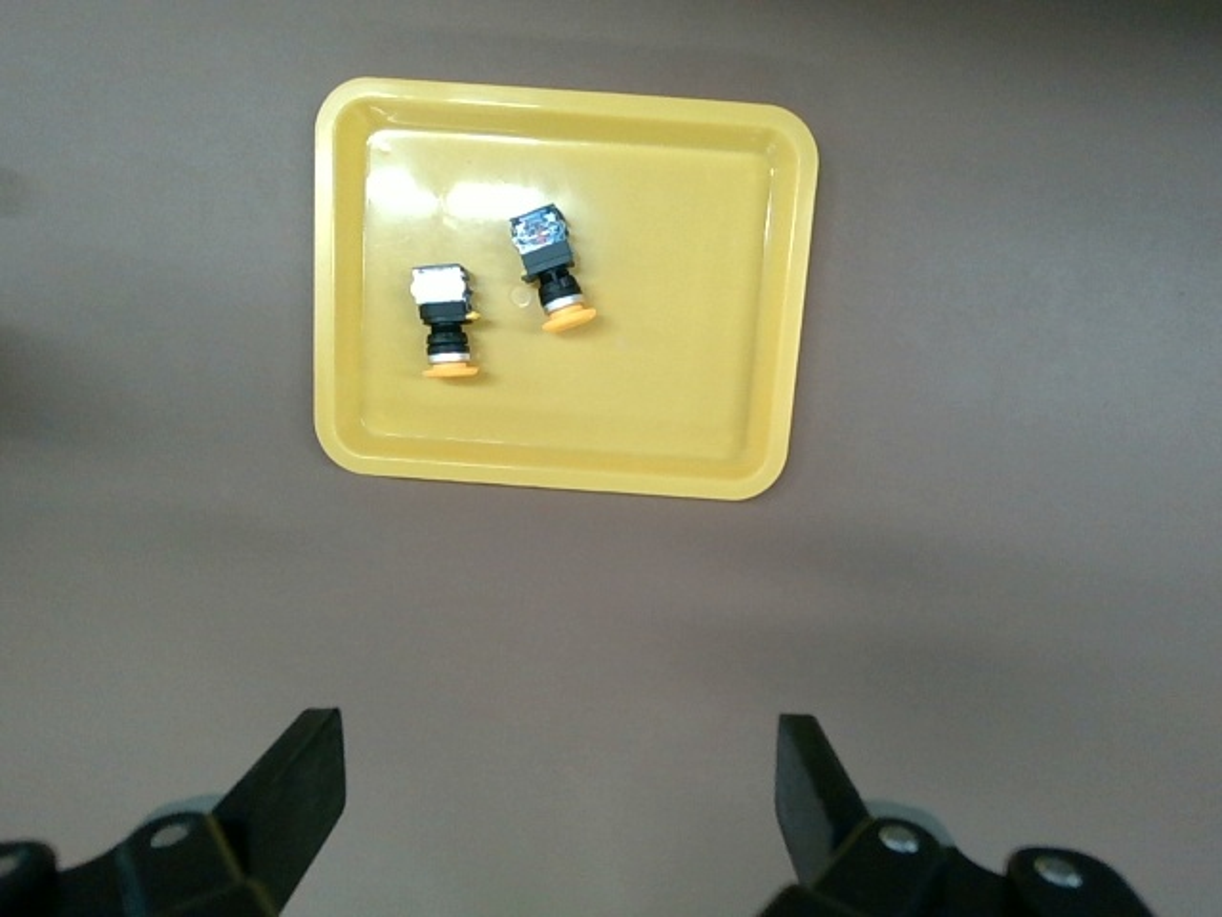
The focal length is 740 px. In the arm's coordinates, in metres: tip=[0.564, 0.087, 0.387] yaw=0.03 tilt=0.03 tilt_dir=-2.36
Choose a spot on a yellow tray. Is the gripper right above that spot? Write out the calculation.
Yellow tray: pixel (684, 195)
Spot straight below the gripper: (609, 472)
Offset right in the image ≈ 0.055 m
Offset up in the image ≈ 0.193 m
Image right, in the arm's axes = (cos(yaw), sin(yaw)) = (cos(0.03), sin(0.03)) = (1.000, 0.030)
Image up, in the arm's axes = (-sin(yaw), cos(yaw)) = (-0.030, 1.000)
Move = offset right × image right + offset up × image up = 0.055 × (1.000, 0.030) + 0.193 × (-0.030, 1.000) = (0.049, 0.195) m
Target = tip + move = (0.564, 0.087) + (0.049, 0.195) = (0.613, 0.282) m
Length of the move = √(0.049² + 0.195²) = 0.201 m
Lined up (within 0.02 m)? 0.201 ≥ 0.02, so no
